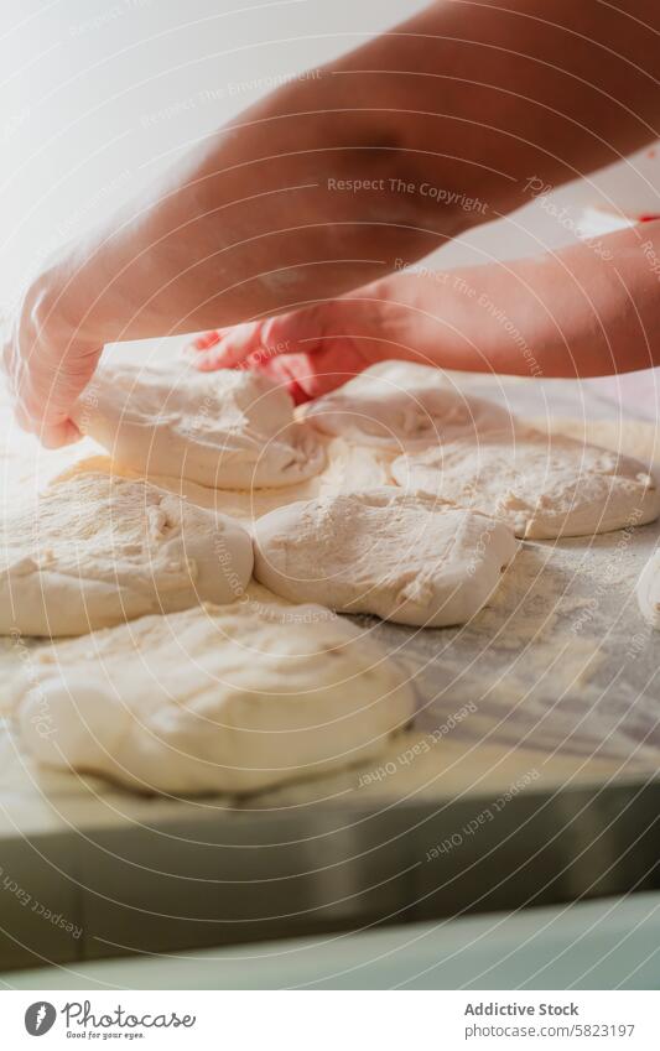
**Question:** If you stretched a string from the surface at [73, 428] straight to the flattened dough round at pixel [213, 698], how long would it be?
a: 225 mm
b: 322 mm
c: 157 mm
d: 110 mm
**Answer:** a

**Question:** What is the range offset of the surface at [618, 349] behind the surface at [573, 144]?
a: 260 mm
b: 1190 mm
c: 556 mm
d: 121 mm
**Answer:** d

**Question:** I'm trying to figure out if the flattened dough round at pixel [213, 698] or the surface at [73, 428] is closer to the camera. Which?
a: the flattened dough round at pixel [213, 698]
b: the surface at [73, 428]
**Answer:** a

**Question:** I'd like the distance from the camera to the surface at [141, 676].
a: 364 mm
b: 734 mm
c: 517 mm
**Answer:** b

